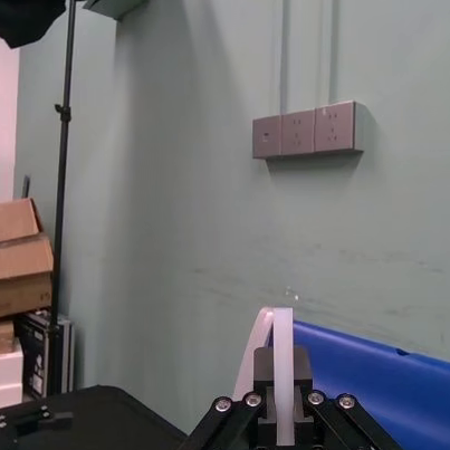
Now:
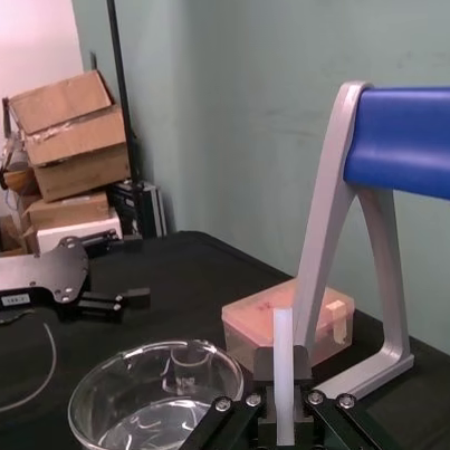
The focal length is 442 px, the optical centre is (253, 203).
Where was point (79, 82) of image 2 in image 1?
[10, 207]
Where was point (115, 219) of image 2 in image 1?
[18, 353]
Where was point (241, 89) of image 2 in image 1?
[172, 244]
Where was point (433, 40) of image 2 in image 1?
[337, 239]
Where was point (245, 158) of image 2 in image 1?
[167, 307]
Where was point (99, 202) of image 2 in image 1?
[5, 334]
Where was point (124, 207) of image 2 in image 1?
[31, 340]
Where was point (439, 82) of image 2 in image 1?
[341, 272]
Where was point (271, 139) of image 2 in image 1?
[195, 294]
